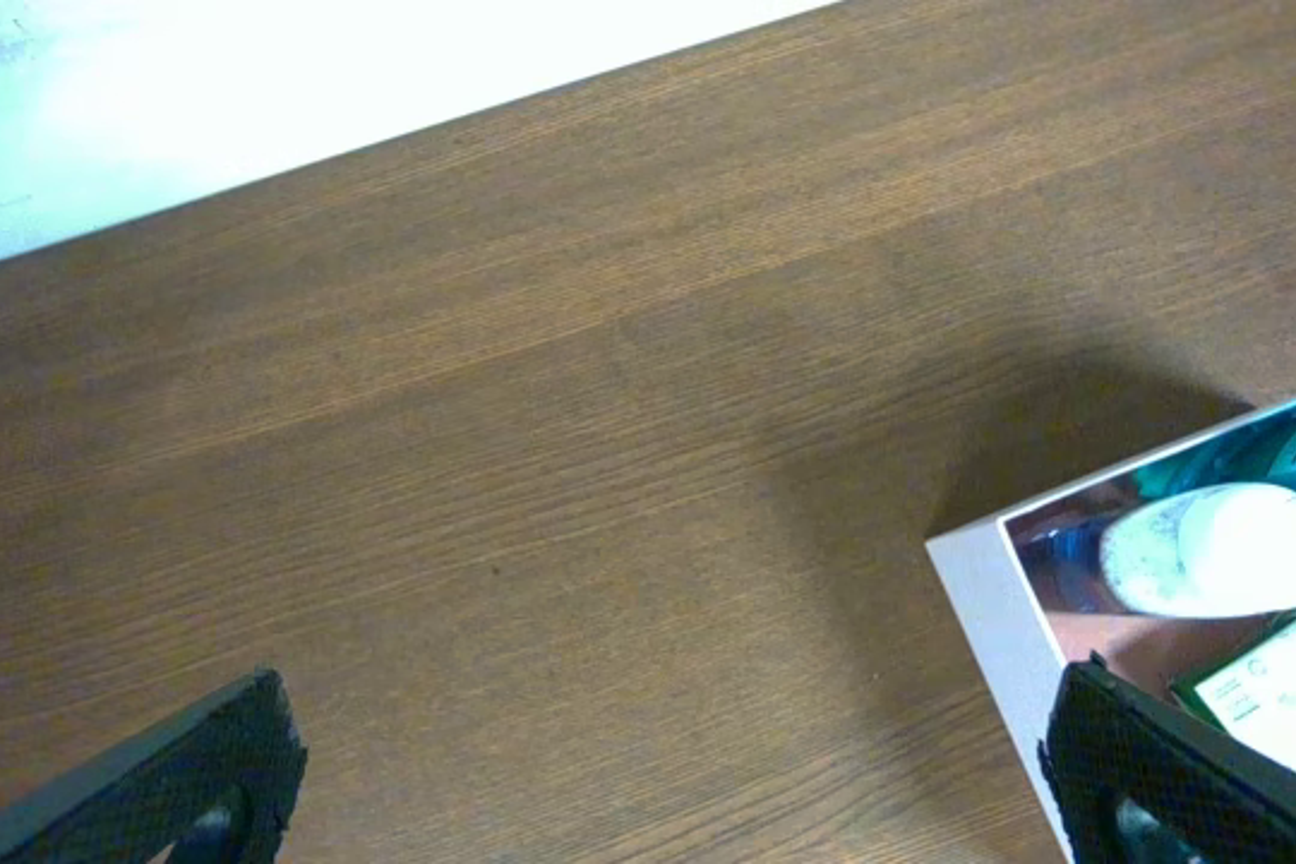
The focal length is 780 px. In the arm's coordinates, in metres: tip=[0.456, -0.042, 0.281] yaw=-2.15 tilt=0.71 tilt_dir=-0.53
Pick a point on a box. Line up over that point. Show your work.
Box: pixel (1030, 637)
Spot straight below the gripper: (698, 657)
Error right in the picture ≈ 0.129 m
Error up in the picture ≈ 0.011 m
Picture right, in the arm's axes = (cos(yaw), sin(yaw)) = (cos(-2.15), sin(-2.15)) = (-0.547, -0.837)
Picture up, in the arm's axes = (-sin(yaw), cos(yaw)) = (0.837, -0.547)
Move = error right · picture right + error up · picture up = 0.129 · (-0.547, -0.837) + 0.011 · (0.837, -0.547) = (-0.061, -0.114) m
Goal = tip + move = (0.456, -0.042) + (-0.061, -0.114) = (0.395, -0.156) m
Distance to move = √((-0.061)² + (-0.114)²) = 0.129 m
Lined up before the move (within 0.02 m)? 0.129 ≥ 0.02, so no
